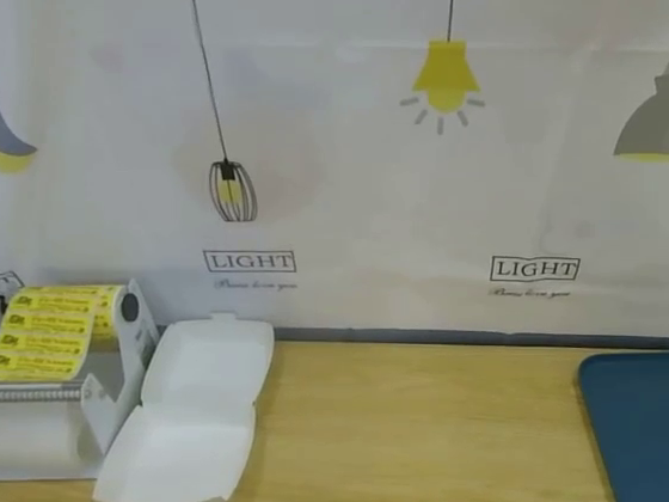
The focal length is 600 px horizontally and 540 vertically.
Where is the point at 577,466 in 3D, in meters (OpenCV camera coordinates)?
(0.227, 0.223, 0.518)

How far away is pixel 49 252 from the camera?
0.632 metres

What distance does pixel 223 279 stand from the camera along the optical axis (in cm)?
66.0

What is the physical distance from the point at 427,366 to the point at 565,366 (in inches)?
5.96

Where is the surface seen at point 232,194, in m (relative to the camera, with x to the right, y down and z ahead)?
(-0.092, -0.057, 0.583)

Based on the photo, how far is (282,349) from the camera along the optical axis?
0.685 m

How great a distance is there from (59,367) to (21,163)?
7.84 inches

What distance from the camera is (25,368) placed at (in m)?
0.566

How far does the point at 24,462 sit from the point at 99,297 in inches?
6.93

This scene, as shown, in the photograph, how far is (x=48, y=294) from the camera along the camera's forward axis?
607 mm

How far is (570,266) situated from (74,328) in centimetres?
48.5

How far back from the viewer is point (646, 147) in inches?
19.87

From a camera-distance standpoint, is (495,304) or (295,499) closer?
(295,499)

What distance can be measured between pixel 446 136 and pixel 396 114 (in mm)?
48

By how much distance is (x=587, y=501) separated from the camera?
0.489 m

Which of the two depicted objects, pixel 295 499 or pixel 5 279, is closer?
pixel 295 499

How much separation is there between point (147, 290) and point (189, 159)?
0.607 feet

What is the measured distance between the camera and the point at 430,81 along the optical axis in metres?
0.495

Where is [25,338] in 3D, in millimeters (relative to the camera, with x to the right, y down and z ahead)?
(-282, 92, 585)

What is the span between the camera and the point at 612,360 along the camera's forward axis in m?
0.619
